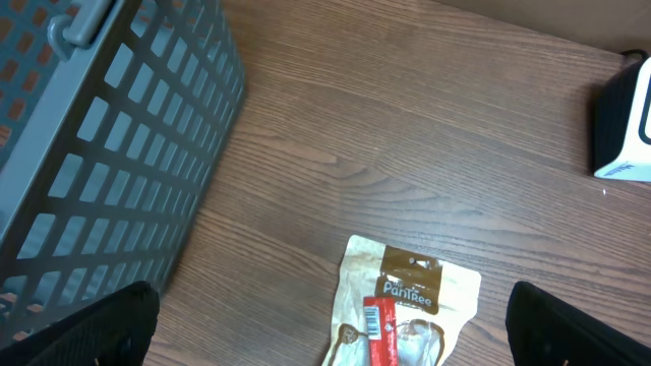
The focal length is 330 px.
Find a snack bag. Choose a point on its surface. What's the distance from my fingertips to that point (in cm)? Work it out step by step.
Where the fingertips would meet: at (323, 300), depth ~ 9.5 cm
Snack bag: at (430, 288), depth ~ 36.8 cm
Ahead = object depth - fingertip depth = 36.8 - 9.5 = 27.3 cm
Right of the fingertips ~ 11.7 cm
Down from the fingertips ~ 8.3 cm
Straight-line distance = sqrt(ahead**2 + right**2 + down**2) = sqrt(27.3**2 + 11.7**2 + 8.3**2) = 30.8 cm
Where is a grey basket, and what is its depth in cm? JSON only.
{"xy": [109, 168], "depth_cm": 21.6}
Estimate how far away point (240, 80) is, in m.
0.40
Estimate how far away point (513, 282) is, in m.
0.38
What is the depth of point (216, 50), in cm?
31.2
